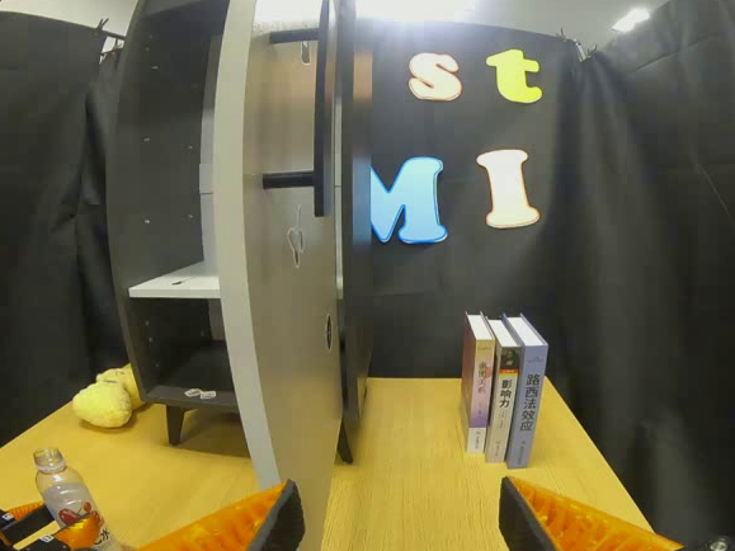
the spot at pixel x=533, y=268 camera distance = 117 cm
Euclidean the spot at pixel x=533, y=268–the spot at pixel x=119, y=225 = 109 cm
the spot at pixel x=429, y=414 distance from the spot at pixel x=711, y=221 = 78 cm
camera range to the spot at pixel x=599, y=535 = 8 cm
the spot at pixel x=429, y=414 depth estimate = 77 cm
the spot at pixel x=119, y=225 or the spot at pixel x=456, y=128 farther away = The spot at pixel x=456, y=128
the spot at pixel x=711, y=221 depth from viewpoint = 64 cm
